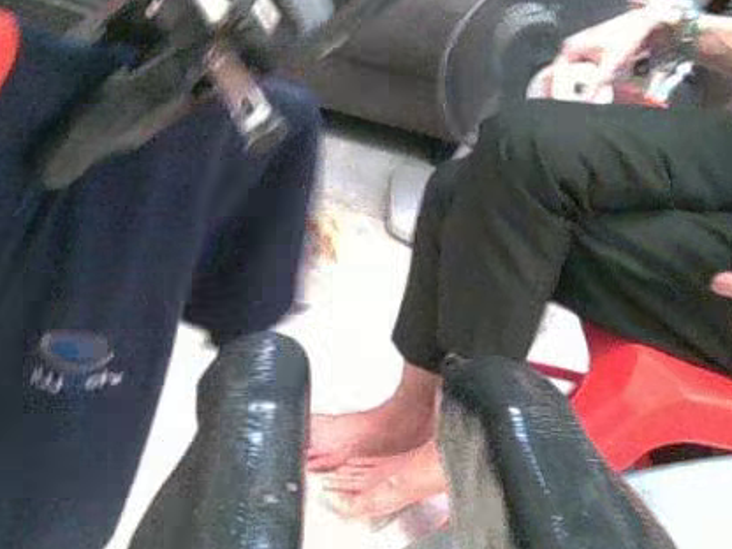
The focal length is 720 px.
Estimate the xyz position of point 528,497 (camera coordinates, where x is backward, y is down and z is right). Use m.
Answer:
(-0.067, 0.021, 0.015)

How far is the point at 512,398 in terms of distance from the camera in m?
0.08

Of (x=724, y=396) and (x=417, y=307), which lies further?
(x=417, y=307)

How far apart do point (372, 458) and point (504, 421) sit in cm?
95.2

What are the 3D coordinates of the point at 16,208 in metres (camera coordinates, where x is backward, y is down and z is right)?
(-0.261, -0.025, -0.132)

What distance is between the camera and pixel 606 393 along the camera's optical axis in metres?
0.76

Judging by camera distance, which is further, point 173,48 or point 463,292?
point 463,292

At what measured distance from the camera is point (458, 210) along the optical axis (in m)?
0.80

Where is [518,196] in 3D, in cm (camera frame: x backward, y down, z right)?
(-75.3, -8.0, 15.6)

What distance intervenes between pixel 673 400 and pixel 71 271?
61.4cm

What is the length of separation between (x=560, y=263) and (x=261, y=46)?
63.4cm

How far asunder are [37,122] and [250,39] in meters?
0.09

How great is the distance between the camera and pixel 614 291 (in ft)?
2.52

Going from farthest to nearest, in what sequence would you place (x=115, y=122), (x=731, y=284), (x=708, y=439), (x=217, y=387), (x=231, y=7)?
(x=708, y=439) → (x=731, y=284) → (x=115, y=122) → (x=231, y=7) → (x=217, y=387)

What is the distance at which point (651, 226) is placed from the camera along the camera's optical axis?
74.9cm

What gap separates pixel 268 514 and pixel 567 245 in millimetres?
747

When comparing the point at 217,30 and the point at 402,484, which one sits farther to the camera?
the point at 402,484

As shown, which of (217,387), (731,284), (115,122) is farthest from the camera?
(731,284)

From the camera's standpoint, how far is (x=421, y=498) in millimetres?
938

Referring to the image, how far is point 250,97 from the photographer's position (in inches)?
8.20

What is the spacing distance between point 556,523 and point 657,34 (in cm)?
93.1

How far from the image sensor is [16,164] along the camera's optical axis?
0.24m

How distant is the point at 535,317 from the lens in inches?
31.48
